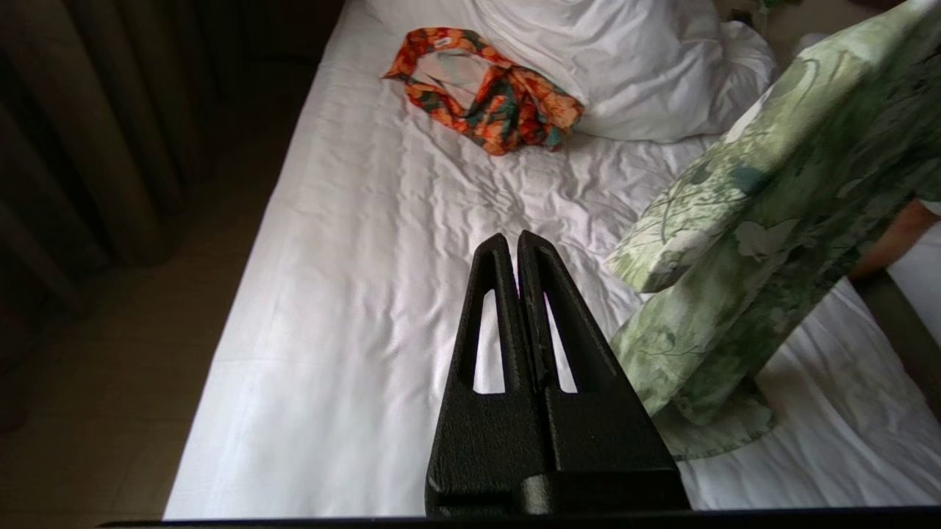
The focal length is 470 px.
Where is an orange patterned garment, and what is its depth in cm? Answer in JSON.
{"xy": [492, 96], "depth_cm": 100.1}
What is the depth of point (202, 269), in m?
1.368
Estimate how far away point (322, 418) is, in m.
0.603
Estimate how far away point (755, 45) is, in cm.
132.6
